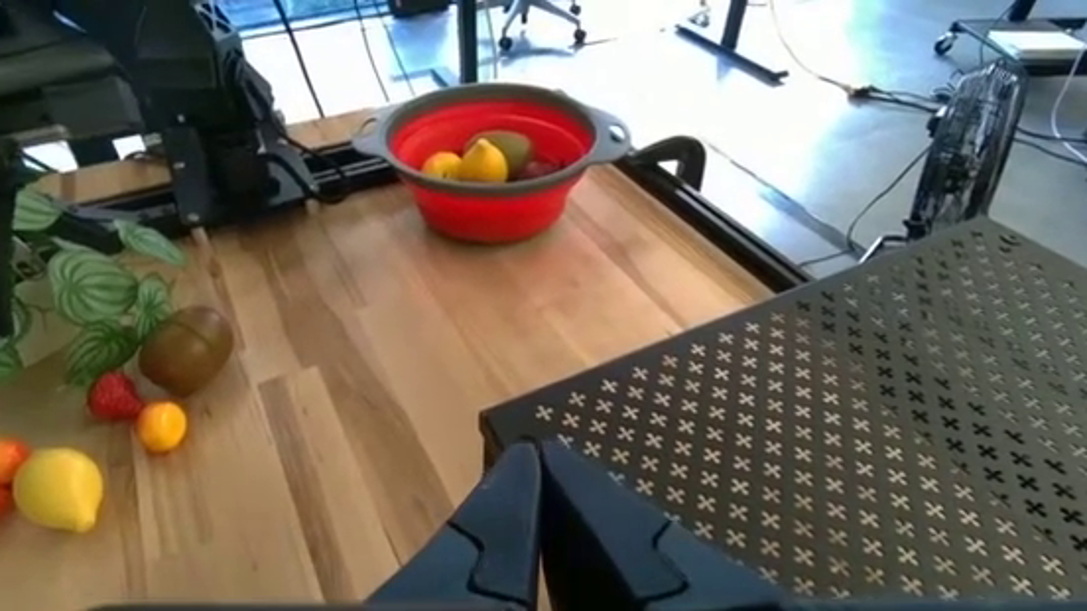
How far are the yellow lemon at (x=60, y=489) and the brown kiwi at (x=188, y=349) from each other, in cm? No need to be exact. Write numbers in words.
twelve centimetres

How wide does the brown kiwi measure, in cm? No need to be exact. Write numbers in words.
seven centimetres

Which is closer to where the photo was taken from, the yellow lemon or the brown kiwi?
the yellow lemon

